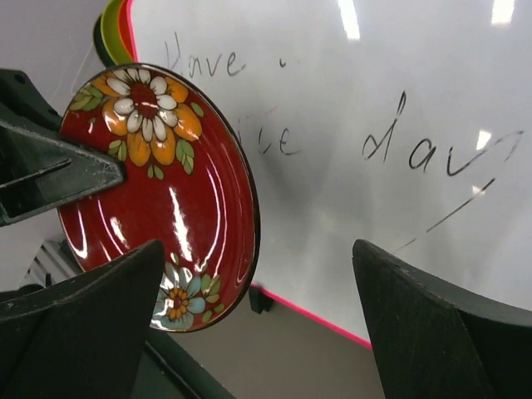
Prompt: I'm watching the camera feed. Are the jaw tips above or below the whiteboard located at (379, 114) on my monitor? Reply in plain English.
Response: In the image, the jaw tips are below the whiteboard located at (379, 114).

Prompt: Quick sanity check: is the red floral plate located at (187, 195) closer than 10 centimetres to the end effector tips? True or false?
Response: True

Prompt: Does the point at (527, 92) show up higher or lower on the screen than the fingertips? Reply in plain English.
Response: In the photo, the point at (527, 92) appears higher than the fingertips.

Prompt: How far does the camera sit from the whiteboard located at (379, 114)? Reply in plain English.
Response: The depth of the whiteboard located at (379, 114) is 20.1 centimetres.

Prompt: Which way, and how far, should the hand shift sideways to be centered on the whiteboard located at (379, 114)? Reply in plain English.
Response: The side-to-side move that centers the gripper on the whiteboard located at (379, 114) is 7.4 centimetres to the right.

